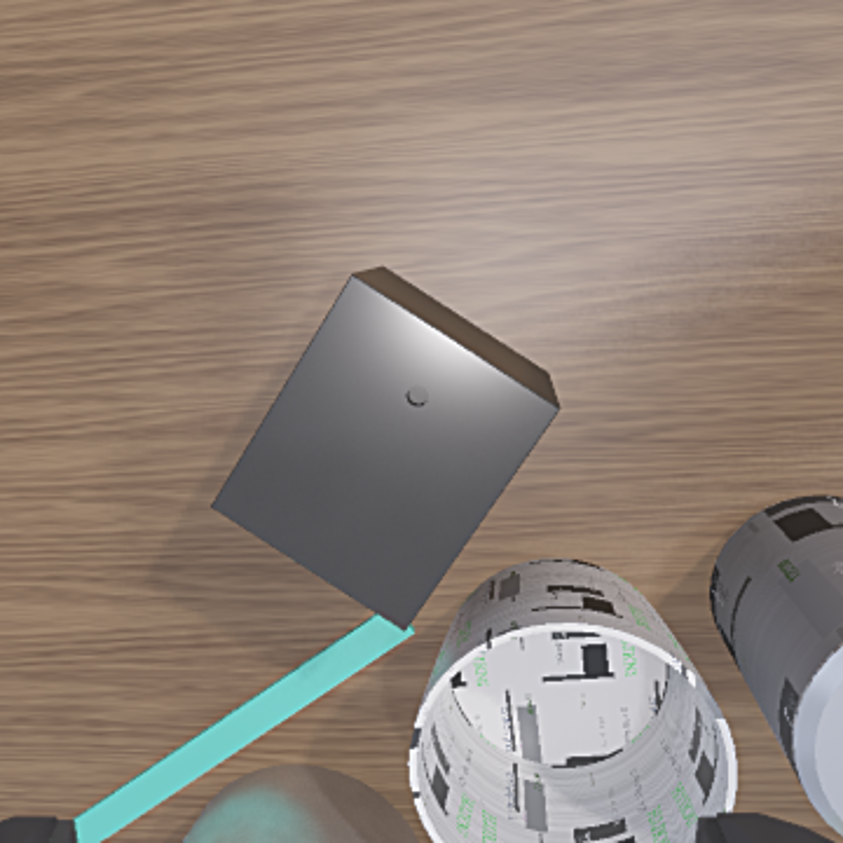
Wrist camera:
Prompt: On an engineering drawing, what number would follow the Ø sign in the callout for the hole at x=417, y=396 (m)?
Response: 0.006 metres

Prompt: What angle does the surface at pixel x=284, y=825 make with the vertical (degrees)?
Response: 3 degrees

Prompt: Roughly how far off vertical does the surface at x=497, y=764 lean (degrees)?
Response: 7 degrees

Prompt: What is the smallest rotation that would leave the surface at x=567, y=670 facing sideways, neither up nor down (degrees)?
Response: 90 degrees

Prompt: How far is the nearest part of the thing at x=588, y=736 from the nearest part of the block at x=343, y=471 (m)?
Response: 0.017 metres

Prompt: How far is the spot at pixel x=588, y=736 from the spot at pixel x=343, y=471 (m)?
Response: 0.164 metres

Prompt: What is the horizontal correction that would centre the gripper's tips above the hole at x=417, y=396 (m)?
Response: 0.028 metres

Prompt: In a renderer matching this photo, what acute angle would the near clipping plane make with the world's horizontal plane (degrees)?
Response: 13 degrees

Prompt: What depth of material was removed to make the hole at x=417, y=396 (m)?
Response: 0.005 metres

